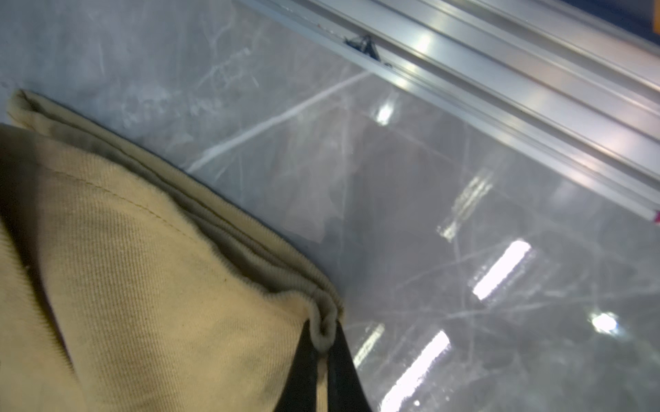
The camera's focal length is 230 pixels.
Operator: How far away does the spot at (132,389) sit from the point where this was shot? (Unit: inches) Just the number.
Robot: 4.5
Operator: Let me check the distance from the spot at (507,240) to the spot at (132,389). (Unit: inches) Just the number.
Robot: 7.1
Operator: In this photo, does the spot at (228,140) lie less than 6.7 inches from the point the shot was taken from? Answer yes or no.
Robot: yes
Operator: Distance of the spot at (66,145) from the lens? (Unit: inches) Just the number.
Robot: 4.5
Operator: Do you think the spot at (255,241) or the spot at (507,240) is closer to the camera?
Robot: spot at (507,240)
